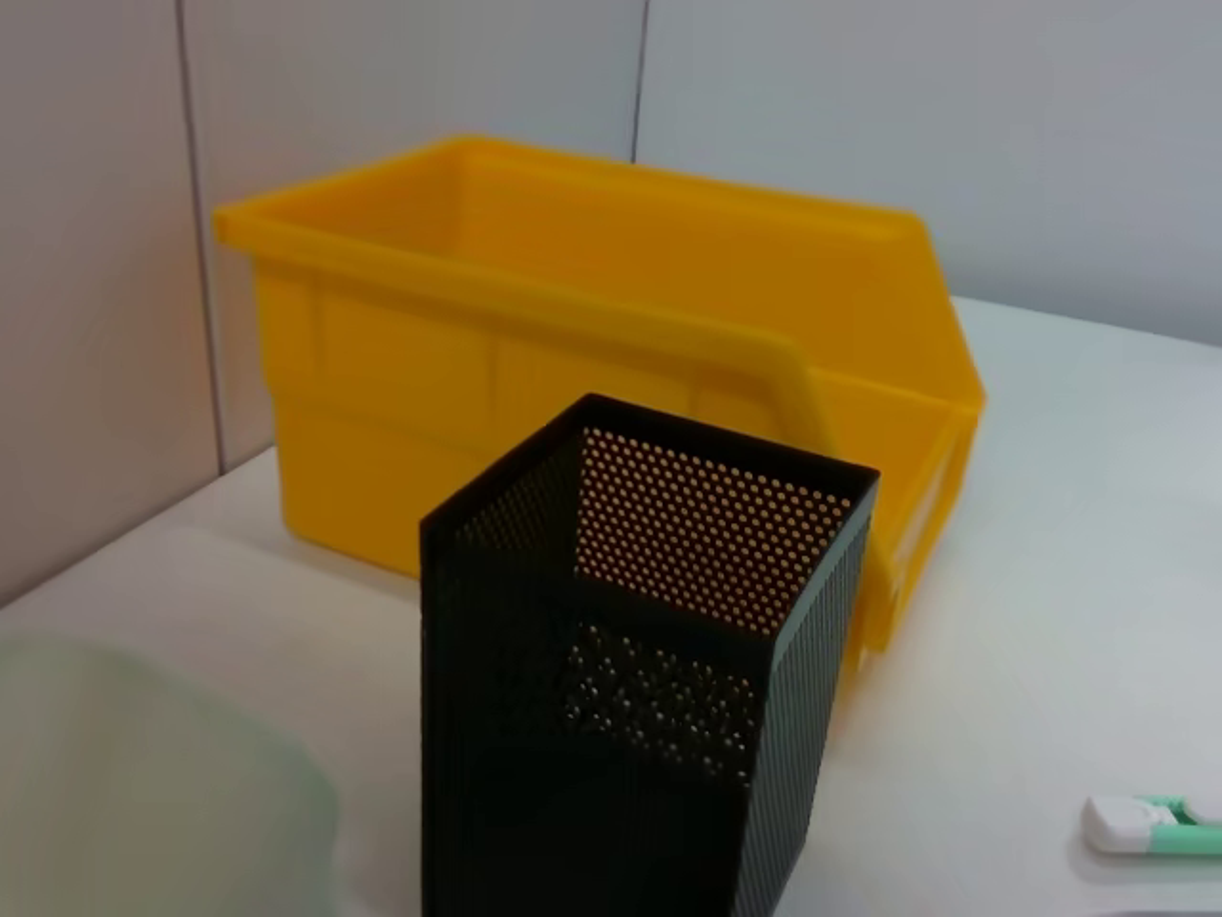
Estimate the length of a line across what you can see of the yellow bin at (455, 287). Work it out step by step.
True span ≈ 23.6 cm
Opposite edges: (261, 321), (969, 450)
Span in pixels = sqrt((969 - 261)^2 + (450 - 321)^2) = 720 px
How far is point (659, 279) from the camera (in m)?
0.431
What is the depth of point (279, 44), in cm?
41.6
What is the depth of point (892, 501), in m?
0.368
